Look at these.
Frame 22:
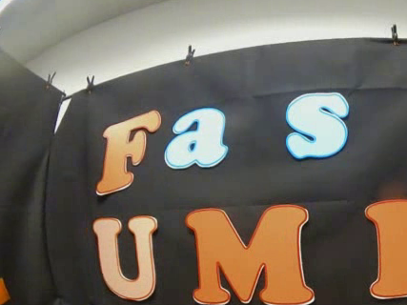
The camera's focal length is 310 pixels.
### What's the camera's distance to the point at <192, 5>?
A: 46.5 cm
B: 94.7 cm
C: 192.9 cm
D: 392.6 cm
C

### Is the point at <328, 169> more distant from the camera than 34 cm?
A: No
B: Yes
B

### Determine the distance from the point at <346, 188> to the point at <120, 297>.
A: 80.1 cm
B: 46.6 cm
A

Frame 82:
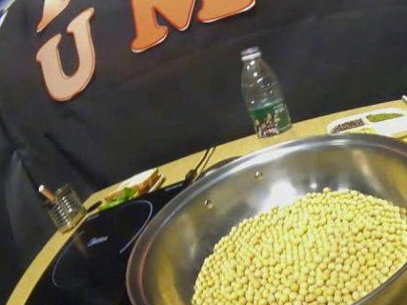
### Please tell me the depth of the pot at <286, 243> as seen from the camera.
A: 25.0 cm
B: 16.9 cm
A

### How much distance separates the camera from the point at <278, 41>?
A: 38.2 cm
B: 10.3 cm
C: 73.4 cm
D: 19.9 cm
C

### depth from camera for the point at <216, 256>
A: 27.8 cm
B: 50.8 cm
A

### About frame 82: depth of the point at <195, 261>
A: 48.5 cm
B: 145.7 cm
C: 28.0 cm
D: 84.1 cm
C

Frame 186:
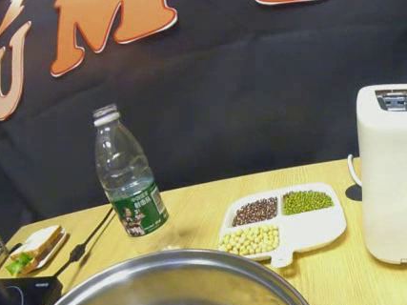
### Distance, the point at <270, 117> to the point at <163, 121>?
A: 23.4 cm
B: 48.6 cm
A

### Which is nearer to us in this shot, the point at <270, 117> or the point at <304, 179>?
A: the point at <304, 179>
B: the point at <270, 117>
A

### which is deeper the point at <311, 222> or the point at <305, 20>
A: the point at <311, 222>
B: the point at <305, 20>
B

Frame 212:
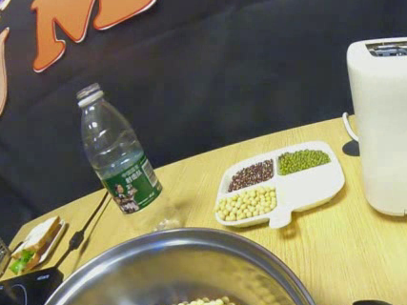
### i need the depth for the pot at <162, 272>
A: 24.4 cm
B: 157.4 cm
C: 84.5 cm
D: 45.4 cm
A

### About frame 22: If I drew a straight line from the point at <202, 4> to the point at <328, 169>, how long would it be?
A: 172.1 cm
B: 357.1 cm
A

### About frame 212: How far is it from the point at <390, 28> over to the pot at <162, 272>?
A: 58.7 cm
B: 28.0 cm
A

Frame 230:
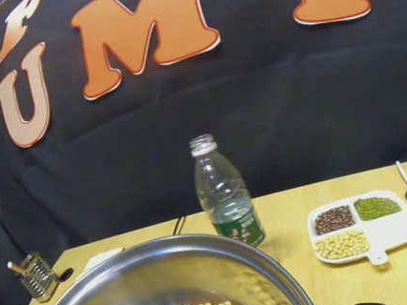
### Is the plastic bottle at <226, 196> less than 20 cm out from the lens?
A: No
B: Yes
A

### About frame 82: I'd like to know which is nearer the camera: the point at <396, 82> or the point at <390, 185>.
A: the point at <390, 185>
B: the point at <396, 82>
A

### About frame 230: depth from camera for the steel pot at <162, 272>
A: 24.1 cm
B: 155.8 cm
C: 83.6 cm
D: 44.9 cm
A

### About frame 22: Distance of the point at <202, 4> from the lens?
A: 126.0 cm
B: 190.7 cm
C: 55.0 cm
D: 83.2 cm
B

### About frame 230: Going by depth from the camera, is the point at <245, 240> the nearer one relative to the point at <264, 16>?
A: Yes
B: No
A

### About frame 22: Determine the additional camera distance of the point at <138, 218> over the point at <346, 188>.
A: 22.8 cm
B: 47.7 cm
A

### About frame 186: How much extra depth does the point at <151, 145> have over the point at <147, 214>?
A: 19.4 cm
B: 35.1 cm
B

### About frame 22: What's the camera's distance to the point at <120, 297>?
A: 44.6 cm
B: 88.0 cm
B

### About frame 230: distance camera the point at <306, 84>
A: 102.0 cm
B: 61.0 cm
B

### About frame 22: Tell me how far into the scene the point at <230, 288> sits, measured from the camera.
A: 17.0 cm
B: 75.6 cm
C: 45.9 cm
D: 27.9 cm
B

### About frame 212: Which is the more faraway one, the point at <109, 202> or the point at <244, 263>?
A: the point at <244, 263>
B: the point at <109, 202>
B

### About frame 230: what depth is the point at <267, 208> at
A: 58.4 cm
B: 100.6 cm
A

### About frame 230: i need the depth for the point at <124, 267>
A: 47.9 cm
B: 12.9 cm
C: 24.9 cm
C

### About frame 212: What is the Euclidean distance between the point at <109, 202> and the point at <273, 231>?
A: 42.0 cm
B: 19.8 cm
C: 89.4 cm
A

